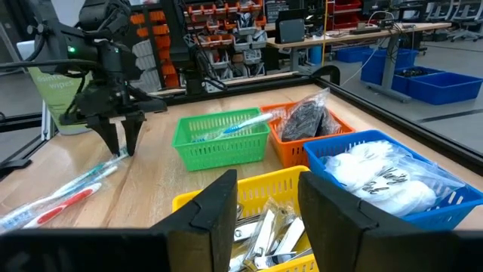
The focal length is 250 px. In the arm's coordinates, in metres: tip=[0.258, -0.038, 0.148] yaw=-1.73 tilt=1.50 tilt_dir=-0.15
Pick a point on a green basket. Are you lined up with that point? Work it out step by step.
Green basket: pixel (237, 149)
Going straight down, the gripper lands: below the picture
Offset right in the picture ≈ -0.030 m
Offset up in the picture ≈ 0.255 m
Picture right, in the arm's axes = (cos(yaw), sin(yaw)) = (cos(-1.73), sin(-1.73)) = (-0.159, -0.987)
Picture up, in the arm's axes = (-sin(yaw), cos(yaw)) = (0.987, -0.159)
Move = offset right · picture right + offset up · picture up = -0.030 · (-0.159, -0.987) + 0.255 · (0.987, -0.159) = (0.256, -0.011) m
Target = tip + move = (0.258, -0.038) + (0.256, -0.011) = (0.514, -0.049) m
Length of the move = √(0.256² + (-0.011)²) = 0.256 m
Lined up (within 0.02 m)? 0.256 ≥ 0.02, so no
